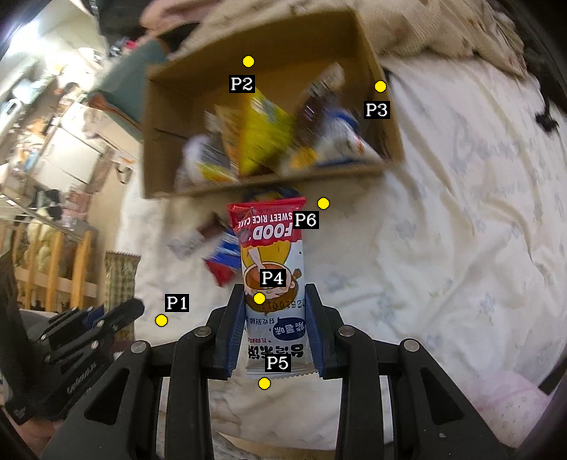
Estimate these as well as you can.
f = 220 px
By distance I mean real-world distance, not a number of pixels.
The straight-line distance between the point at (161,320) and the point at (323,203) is 10.4 inches.
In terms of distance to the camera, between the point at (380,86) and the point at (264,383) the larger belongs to the point at (264,383).
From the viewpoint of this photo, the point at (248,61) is 8.9 inches away.
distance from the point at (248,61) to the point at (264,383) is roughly 15.4 inches
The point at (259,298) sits 4.2 inches from the camera.
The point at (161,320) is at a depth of 10.2 inches.
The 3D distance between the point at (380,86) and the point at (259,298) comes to 7.9 inches.
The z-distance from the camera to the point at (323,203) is 9.5 inches.
